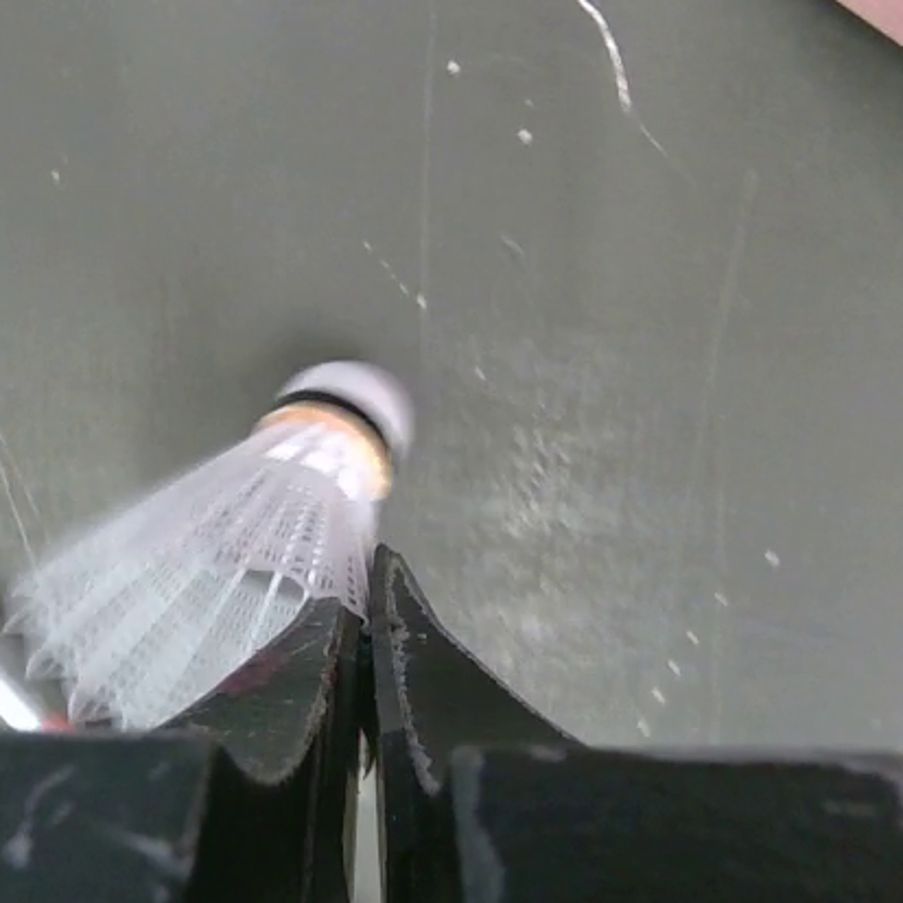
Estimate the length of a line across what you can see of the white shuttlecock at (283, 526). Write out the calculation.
Real span ≈ 9.7 cm
Endpoints: (65, 687), (411, 433)
Span in pixels = √((411 - 65)² + (687 - 433)²) = 429 px
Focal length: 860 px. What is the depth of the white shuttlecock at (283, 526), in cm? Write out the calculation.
Depth = focal length × real span / span in pixels = 860 × 9.7 / 429 = 19.4 cm
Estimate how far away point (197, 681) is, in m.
0.19
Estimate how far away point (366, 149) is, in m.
0.18
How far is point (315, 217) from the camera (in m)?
0.18
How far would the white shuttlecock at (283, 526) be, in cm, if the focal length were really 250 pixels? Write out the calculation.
Depth = focal length × real span / span in pixels = 250 × 9.7 / 429 = 5.7 cm
